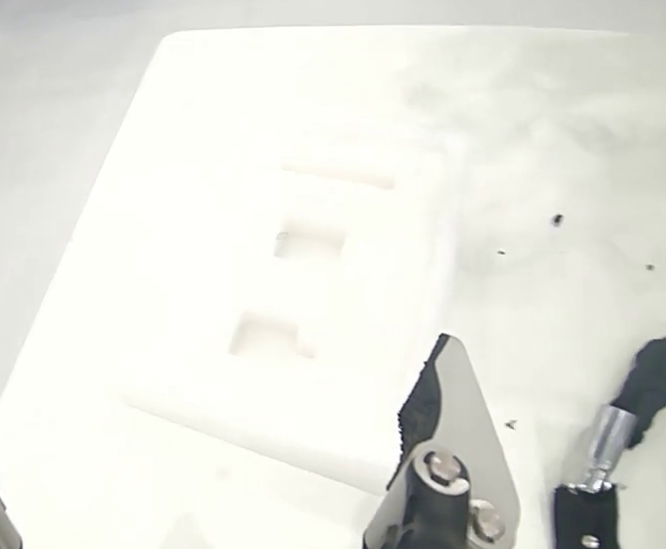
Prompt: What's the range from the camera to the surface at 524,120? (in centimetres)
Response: 54.5

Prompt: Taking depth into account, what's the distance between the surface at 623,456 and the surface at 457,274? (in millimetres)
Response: 158

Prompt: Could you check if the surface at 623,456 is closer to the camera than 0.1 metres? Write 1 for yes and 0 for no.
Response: 0

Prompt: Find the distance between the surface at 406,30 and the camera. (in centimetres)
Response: 64.6

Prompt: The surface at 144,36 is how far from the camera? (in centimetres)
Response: 187.6

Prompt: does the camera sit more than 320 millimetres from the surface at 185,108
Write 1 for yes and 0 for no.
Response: 1

